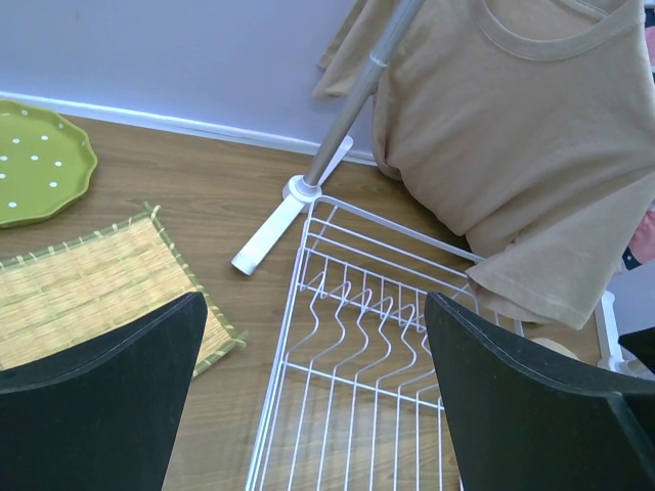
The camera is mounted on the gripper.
1. What forward advance puts the fingertips level with the tan garment seen at (515, 118)? Use meters. Reply in plain English.
The tan garment seen at (515, 118): 0.328 m.
2. how much to nudge the hand left or right for the tan garment seen at (515, 118)
Use meters. Reply in plain English.
About 0.219 m to the right, I think.
